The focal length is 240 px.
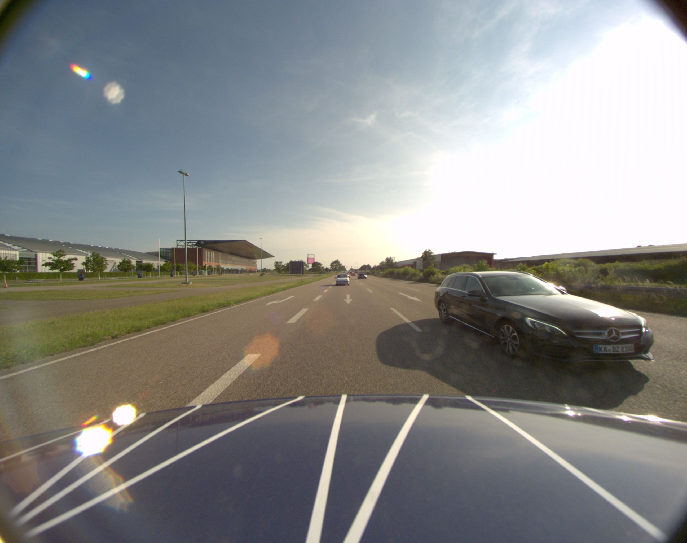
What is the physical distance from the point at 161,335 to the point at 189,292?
2781cm

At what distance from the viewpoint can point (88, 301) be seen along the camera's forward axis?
20973 millimetres

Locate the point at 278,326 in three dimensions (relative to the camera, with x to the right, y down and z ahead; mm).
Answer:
(-2101, 1666, 7694)

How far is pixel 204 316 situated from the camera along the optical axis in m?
9.97

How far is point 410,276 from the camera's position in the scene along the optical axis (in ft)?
122

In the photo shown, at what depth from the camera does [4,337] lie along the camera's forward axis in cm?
703

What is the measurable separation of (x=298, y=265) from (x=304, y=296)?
25.7 metres

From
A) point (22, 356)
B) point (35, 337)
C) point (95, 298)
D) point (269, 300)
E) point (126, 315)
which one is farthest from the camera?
point (95, 298)

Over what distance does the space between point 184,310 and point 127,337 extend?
5.29 meters

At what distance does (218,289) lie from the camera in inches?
1430

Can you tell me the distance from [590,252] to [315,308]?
309 feet

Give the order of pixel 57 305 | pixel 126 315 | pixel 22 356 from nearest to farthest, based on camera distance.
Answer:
pixel 22 356 → pixel 126 315 → pixel 57 305

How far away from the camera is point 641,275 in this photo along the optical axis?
87.8 ft

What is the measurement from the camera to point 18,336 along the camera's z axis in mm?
7514

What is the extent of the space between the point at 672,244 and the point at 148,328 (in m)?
93.8

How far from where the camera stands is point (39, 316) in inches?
579

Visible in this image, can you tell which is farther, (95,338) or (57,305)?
(57,305)

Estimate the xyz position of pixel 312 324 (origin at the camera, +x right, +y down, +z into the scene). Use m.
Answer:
(-1.05, 1.63, 7.76)

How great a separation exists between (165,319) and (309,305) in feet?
19.5

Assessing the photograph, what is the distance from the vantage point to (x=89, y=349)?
5.67 metres

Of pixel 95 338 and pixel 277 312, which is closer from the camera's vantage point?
pixel 95 338

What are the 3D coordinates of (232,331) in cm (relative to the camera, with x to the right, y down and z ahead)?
(-343, 173, 738)

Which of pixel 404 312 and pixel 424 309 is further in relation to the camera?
pixel 404 312
